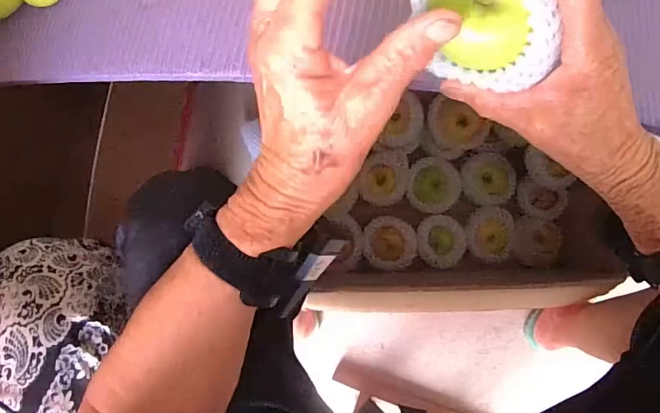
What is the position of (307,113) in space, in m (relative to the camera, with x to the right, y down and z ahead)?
(-0.010, -0.040, 0.208)

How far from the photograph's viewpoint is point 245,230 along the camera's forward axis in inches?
9.51

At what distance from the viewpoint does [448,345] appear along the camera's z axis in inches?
28.83

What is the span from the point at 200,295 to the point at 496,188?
52.6cm

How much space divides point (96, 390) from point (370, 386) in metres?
0.527

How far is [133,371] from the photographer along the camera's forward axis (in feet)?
0.836

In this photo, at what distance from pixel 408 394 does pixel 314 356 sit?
161mm

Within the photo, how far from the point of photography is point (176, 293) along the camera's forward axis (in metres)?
0.256

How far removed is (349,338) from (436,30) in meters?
0.618

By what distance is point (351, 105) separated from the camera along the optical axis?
0.205m

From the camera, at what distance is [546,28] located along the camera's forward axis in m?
0.188

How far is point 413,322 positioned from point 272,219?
563 mm

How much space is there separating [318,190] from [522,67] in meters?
0.113

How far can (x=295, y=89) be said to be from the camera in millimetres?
203

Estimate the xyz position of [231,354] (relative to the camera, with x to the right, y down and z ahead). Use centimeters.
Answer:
(-6.1, 8.8, 27.7)

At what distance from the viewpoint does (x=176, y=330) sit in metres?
0.253

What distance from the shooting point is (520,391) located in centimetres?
68.3

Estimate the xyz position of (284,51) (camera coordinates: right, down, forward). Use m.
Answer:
(-0.020, -0.065, 0.194)
